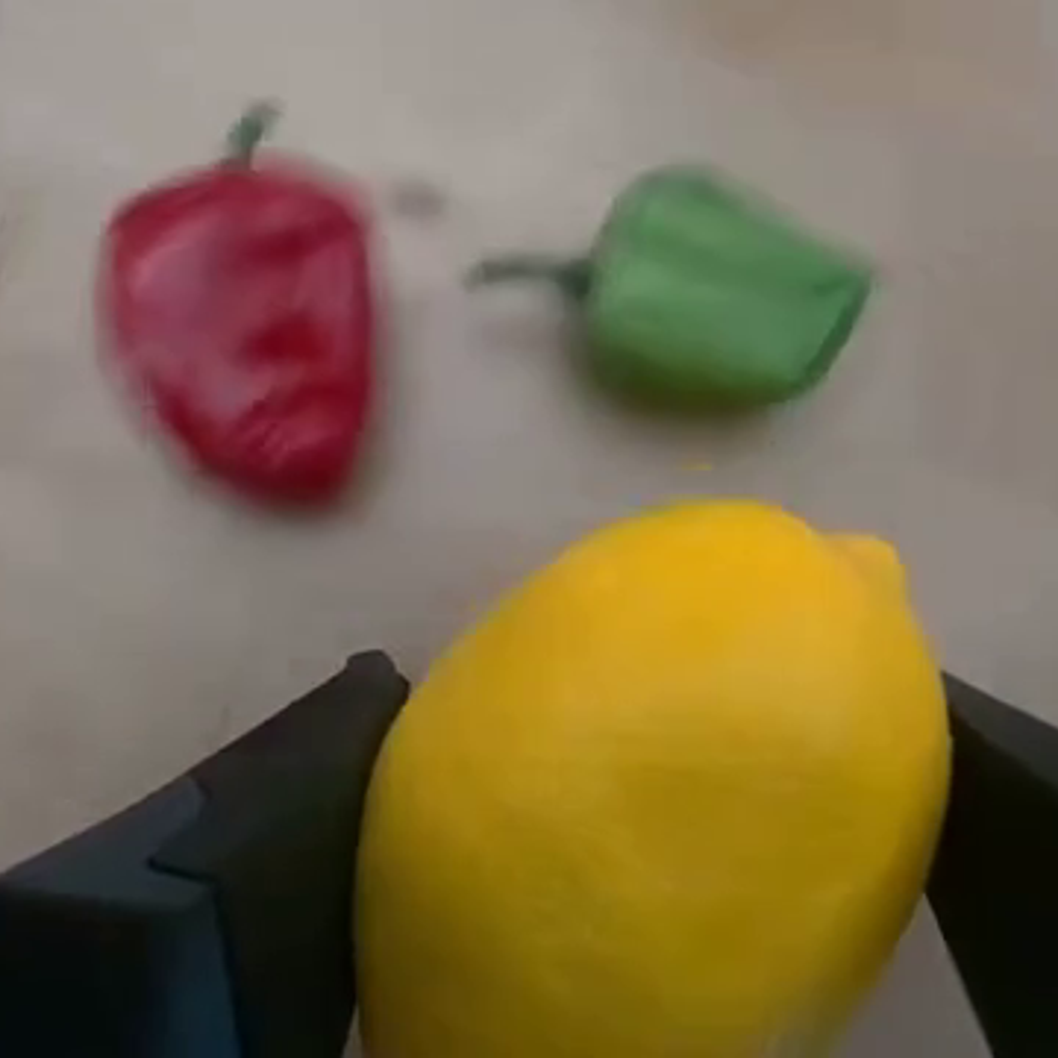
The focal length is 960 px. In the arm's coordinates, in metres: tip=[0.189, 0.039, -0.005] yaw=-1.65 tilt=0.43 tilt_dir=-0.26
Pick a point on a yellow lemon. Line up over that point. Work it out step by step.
Yellow lemon: pixel (656, 792)
Spot straight below the gripper: (669, 696)
Offset right in the picture ≈ -0.007 m
Offset up in the picture ≈ -0.004 m
Picture right, in the arm's axes = (cos(yaw), sin(yaw)) = (cos(-1.65), sin(-1.65)) = (-0.079, -0.997)
Picture up, in the arm's axes = (-sin(yaw), cos(yaw)) = (0.997, -0.079)
Move = offset right · picture right + offset up · picture up = -0.007 · (-0.079, -0.997) + (-0.004) · (0.997, -0.079) = (-0.003, 0.007) m
New position = tip + move = (0.189, 0.039) + (-0.003, 0.007) = (0.186, 0.046) m
Length of the move = √((-0.003)² + 0.007²) = 0.008 m
Lined up to begin with (within 0.02 m)? 0.008 < 0.02, so yes
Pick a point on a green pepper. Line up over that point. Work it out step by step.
Green pepper: pixel (709, 283)
Spot straight below the gripper: (669, 696)
Offset right in the picture ≈ 0.002 m
Offset up in the picture ≈ 0.045 m
Picture right, in the arm's axes = (cos(yaw), sin(yaw)) = (cos(-1.65), sin(-1.65)) = (-0.079, -0.997)
Picture up, in the arm's axes = (-sin(yaw), cos(yaw)) = (0.997, -0.079)
Move = offset right · picture right + offset up · picture up = 0.002 · (-0.079, -0.997) + 0.045 · (0.997, -0.079) = (0.045, -0.006) m
New position = tip + move = (0.189, 0.039) + (0.045, -0.006) = (0.234, 0.033) m
Length of the move = √(0.045² + (-0.006)²) = 0.045 m
Lined up to begin with (within 0.02 m)? 0.045 ≥ 0.02, so no
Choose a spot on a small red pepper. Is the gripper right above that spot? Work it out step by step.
Small red pepper: pixel (242, 318)
Spot straight below the gripper: (669, 696)
Offset right in the picture ≈ -0.046 m
Offset up in the picture ≈ 0.040 m
Picture right, in the arm's axes = (cos(yaw), sin(yaw)) = (cos(-1.65), sin(-1.65)) = (-0.079, -0.997)
Picture up, in the arm's axes = (-sin(yaw), cos(yaw)) = (0.997, -0.079)
Move = offset right · picture right + offset up · picture up = -0.046 · (-0.079, -0.997) + 0.040 · (0.997, -0.079) = (0.044, 0.043) m
New position = tip + move = (0.189, 0.039) + (0.044, 0.043) = (0.233, 0.082) m
Length of the move = √(0.044² + 0.043²) = 0.062 m
Lined up (within 0.02 m)? 0.062 ≥ 0.02, so no
